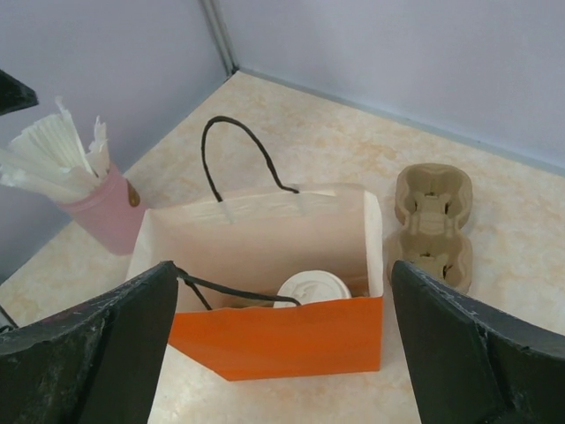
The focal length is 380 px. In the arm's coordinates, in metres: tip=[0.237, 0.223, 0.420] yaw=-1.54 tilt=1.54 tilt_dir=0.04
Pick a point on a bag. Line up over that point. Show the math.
Bag: pixel (252, 236)
Going straight down, the gripper lands: below the image
Error right in the image: about -0.076 m
Error up in the image: about 0.163 m
Image right, in the arm's axes = (cos(yaw), sin(yaw)) = (cos(-1.54), sin(-1.54)) = (0.031, -1.000)
Image up, in the arm's axes = (-sin(yaw), cos(yaw)) = (1.000, 0.031)
Move = error right * image right + error up * image up = -0.076 * (0.031, -1.000) + 0.163 * (1.000, 0.031) = (0.161, 0.081) m
Goal = tip + move = (0.237, 0.223) + (0.161, 0.081) = (0.398, 0.304) m
Length of the move = sqrt(0.161^2 + 0.081^2) = 0.180 m
Lined up before moving (within 0.02 m)? 0.180 >= 0.02, so no
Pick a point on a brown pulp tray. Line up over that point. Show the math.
Brown pulp tray: pixel (428, 243)
Going straight down, the gripper lands: below the image
Error right in the image: about 0.138 m
Error up in the image: about 0.224 m
Image right, in the arm's axes = (cos(yaw), sin(yaw)) = (cos(-1.54), sin(-1.54)) = (0.031, -1.000)
Image up, in the arm's axes = (-sin(yaw), cos(yaw)) = (1.000, 0.031)
Move = error right * image right + error up * image up = 0.138 * (0.031, -1.000) + 0.224 * (1.000, 0.031) = (0.228, -0.131) m
Goal = tip + move = (0.237, 0.223) + (0.228, -0.131) = (0.465, 0.092) m
Length of the move = sqrt(0.228^2 + (-0.131)^2) = 0.263 m
Lined up before moving (within 0.02 m)? 0.263 >= 0.02, so no
